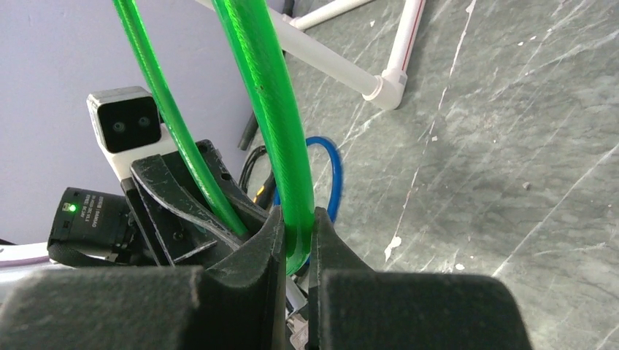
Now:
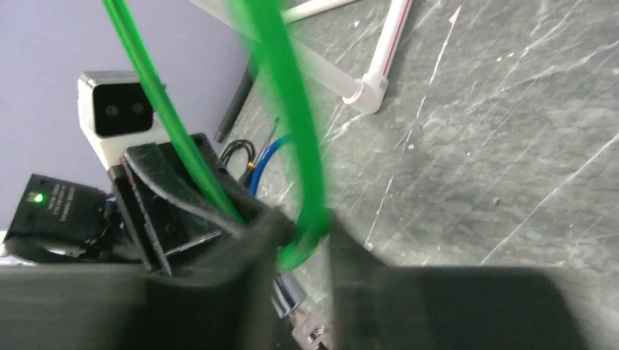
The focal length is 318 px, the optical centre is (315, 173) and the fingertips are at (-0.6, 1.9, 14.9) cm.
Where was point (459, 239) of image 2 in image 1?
[490, 228]
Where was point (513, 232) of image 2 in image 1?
[547, 216]
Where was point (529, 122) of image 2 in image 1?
[557, 104]
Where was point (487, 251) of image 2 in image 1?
[521, 237]
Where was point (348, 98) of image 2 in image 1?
[368, 95]
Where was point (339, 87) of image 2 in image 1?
[358, 85]
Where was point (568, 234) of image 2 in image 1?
[608, 214]
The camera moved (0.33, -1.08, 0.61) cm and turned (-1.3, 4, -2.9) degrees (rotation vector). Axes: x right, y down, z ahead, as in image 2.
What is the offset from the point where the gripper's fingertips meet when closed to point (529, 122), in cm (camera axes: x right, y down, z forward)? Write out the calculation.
Match in image 1: (557, 104)
Lens distortion: small
With the camera's turn undone = (557, 104) rotated by (1.3, -4, 2.9) degrees = (528, 111)
Parallax in y = 111 − 122 = -11 px
Pixels from centre = 111 − 173 = -62 px
Depth = (focal length × move down − pixels from centre × move ahead) ÷ parallax = (318 × (-1.08) − (-62) × 0.61) ÷ (-11) = (-343.44 − (-37.82)) ÷ (-11) = -305.62 ÷ (-11) = 27.8 cm
Right of the camera ≈ 19.0 cm
Down from the camera ≈ -4.5 cm
From the fingertips = (right, down, depth) − fingertips = (19.0, -4.5, 27.8) − (-0.6, 1.9, 14.9) = (19.6, -6.4, 12.9) cm
Between the fingers? no
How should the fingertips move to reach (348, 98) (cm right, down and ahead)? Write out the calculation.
Match in image 1: (368, 95)
Lens distortion: small
With the camera's turn undone = (368, 95) rotated by (1.3, -4, 2.9) degrees = (350, 90)
Parallax in y = 90 − 98 = -8 px, too small to triangulate
Estimated depth ≈ 38.8 cm
Right of the camera = (x − centre x) × depth ÷ focal length = (348 − 315) × 38.8 ÷ 318 = 4.0 cm
Down from the camera = (y − centre y) × depth ÷ focal length = (98 − 173) × 38.8 ÷ 318 = -9.2 cm
From the fingertips = (right, down, depth) − fingertips = (4.0, -9.2, 38.8) − (-0.6, 1.9, 14.9) = (4.6, -11.1, 23.9) cm
Between the fingers? no
